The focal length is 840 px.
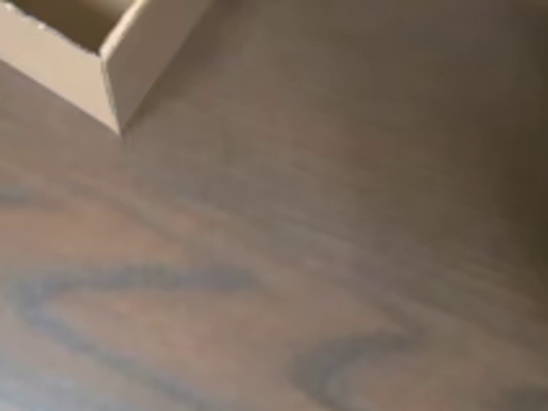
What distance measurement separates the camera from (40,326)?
385mm

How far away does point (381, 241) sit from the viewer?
412 mm

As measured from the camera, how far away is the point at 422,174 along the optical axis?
421 mm

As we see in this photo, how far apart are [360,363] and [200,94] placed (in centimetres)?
15.1

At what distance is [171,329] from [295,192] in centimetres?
8.9

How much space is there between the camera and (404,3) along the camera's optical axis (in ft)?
1.436

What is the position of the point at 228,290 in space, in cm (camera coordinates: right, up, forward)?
(-2.3, -4.1, 39.9)

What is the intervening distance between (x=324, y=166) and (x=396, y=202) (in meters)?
0.039

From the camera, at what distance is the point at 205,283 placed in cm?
39.8

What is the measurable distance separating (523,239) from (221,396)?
0.543ft

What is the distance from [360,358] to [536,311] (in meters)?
0.088

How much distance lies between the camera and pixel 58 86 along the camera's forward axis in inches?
15.37

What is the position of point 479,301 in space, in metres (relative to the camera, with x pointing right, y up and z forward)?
(0.097, -0.046, 0.412)

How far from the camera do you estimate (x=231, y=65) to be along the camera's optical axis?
421 millimetres

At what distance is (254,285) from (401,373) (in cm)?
8.0

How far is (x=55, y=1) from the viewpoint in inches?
16.38

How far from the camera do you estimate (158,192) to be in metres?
0.404

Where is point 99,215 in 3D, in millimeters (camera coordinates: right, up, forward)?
(-85, -5, 399)

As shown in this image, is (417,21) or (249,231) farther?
(417,21)
